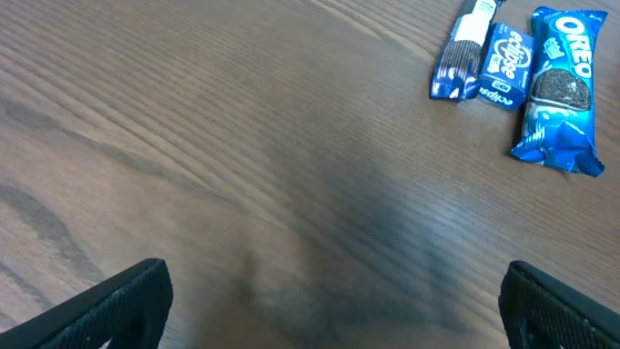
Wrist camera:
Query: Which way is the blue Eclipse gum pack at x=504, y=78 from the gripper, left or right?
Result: right
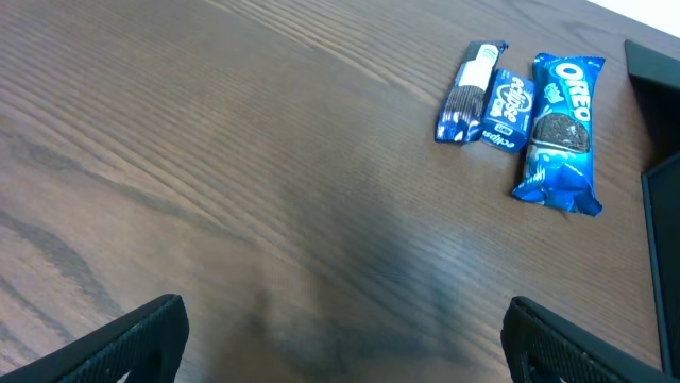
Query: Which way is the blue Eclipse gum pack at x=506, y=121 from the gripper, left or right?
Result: right
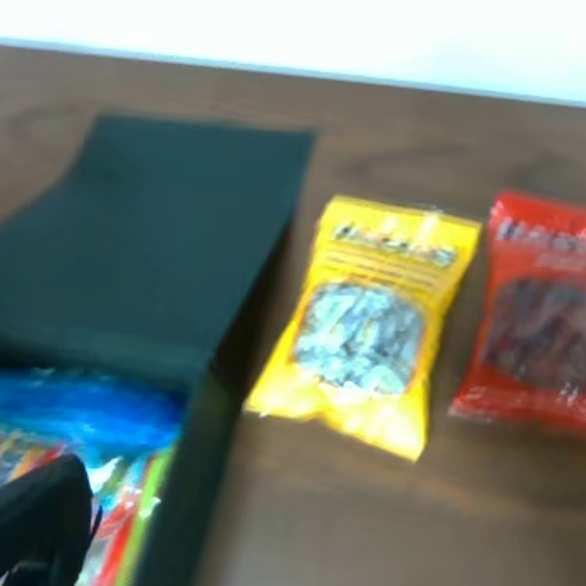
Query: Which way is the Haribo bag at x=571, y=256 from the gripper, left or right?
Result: right
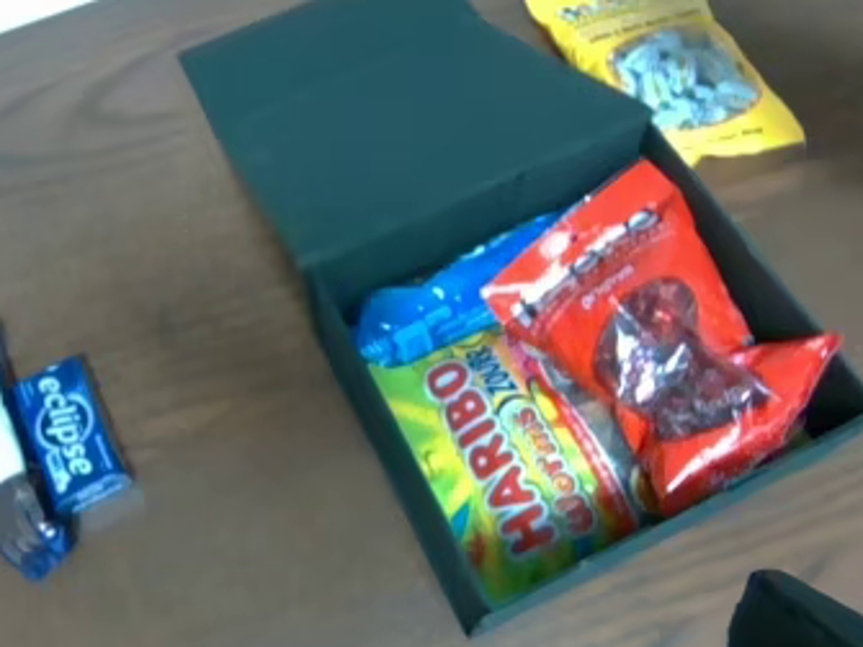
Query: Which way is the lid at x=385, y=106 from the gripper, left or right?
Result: right
